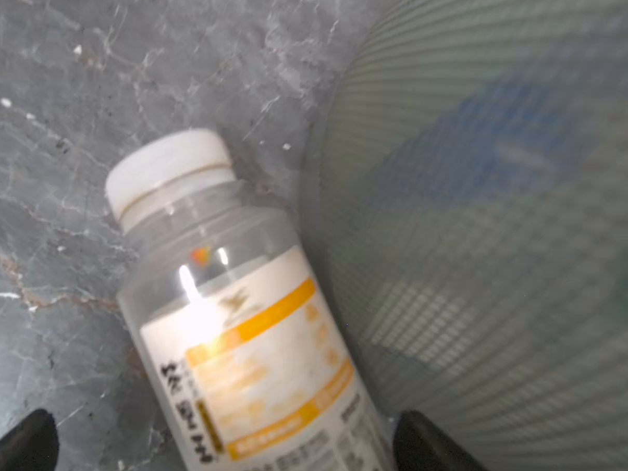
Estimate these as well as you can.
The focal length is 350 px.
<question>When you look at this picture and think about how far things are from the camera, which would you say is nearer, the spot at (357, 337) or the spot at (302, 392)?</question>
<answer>I'd say the spot at (302, 392).</answer>
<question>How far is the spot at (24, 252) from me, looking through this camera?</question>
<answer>I'd say 10.4 centimeters.</answer>
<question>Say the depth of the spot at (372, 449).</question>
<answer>About 9.4 centimeters.</answer>
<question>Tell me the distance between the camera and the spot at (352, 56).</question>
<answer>The spot at (352, 56) sits about 18.5 centimeters away.</answer>
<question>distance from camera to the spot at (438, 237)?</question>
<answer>Close to 10.1 centimeters.</answer>
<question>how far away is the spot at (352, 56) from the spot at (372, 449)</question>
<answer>Estimated: 16.2 centimeters.</answer>
